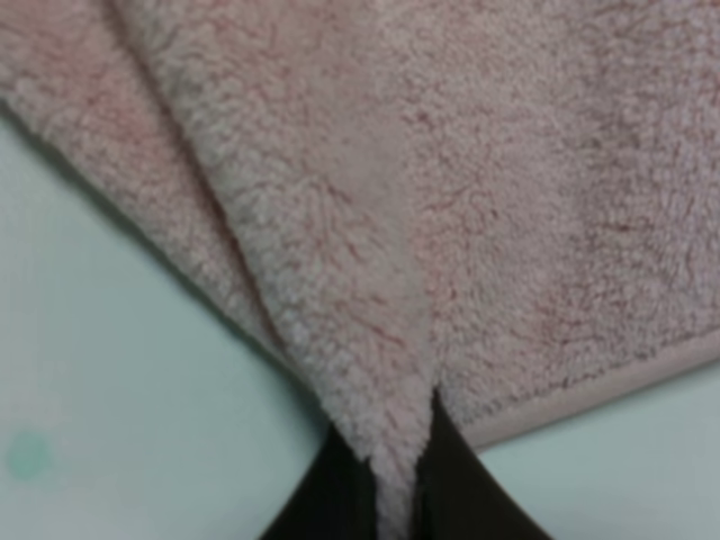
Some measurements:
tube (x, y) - not in the image
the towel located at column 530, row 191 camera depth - 12 cm
